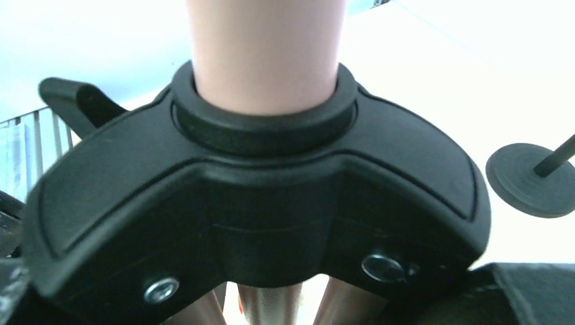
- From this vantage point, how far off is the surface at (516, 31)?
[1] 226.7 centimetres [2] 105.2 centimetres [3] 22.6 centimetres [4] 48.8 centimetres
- 4
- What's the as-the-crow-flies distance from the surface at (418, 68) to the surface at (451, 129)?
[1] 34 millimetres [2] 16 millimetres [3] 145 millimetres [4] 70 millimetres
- 3
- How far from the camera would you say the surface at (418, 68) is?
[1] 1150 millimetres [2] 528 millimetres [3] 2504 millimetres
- 2
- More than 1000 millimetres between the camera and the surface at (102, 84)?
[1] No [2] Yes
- 1
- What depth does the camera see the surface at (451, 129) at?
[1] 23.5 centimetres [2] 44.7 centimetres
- 2
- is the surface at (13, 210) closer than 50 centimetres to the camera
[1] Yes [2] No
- 1
